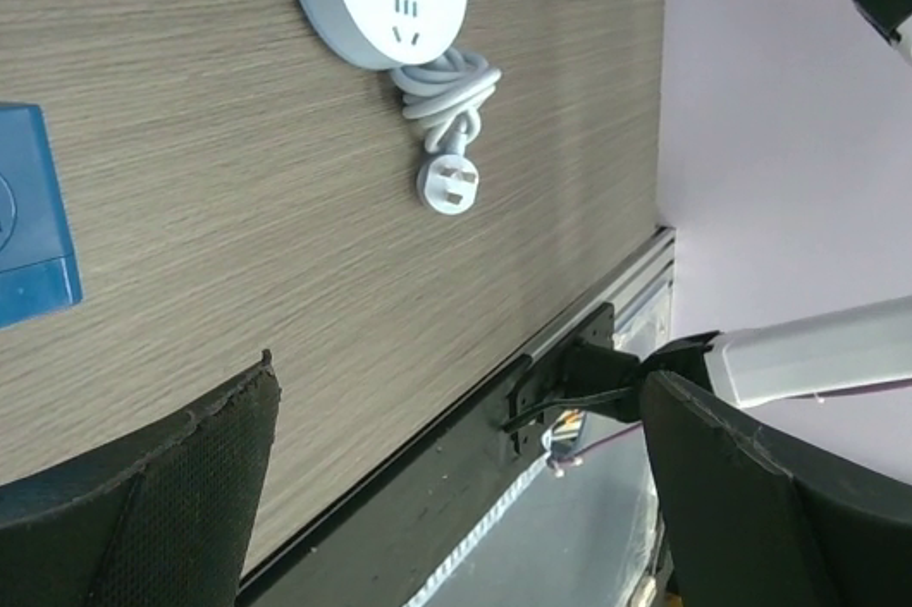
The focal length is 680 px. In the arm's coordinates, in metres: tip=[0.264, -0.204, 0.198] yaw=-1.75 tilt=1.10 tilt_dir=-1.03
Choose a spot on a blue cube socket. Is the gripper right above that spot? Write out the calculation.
Blue cube socket: at (2, 260)
Spot straight below the gripper: (54, 268)
Gap right in the picture ~ -0.038 m
Gap up in the picture ~ 0.017 m
Picture right, in the arm's axes = (cos(yaw), sin(yaw)) = (cos(-1.75), sin(-1.75)) = (-0.178, -0.984)
Picture up, in the arm's axes = (-sin(yaw), cos(yaw)) = (0.984, -0.178)
Move = gap right * picture right + gap up * picture up = -0.038 * (-0.178, -0.984) + 0.017 * (0.984, -0.178) = (0.023, 0.034) m
Goal = tip + move = (0.264, -0.204) + (0.023, 0.034) = (0.287, -0.170) m
Distance to move = sqrt(0.023**2 + 0.034**2) = 0.041 m
Lined up (within 0.02 m)? 0.041 >= 0.02, so no
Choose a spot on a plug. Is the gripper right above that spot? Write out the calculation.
Plug: at (449, 174)
Spot straight below the gripper: (54, 268)
Gap right in the picture ~ 0.214 m
Gap up in the picture ~ 0.021 m
Picture right, in the arm's axes = (cos(yaw), sin(yaw)) = (cos(-1.75), sin(-1.75)) = (-0.178, -0.984)
Picture up, in the arm's axes = (-sin(yaw), cos(yaw)) = (0.984, -0.178)
Move = gap right * picture right + gap up * picture up = 0.214 * (-0.178, -0.984) + 0.021 * (0.984, -0.178) = (-0.017, -0.214) m
Goal = tip + move = (0.264, -0.204) + (-0.017, -0.214) = (0.247, -0.418) m
Distance to move = sqrt((-0.017)**2 + (-0.214)**2) = 0.215 m
Lined up (within 0.02 m)? 0.215 >= 0.02, so no
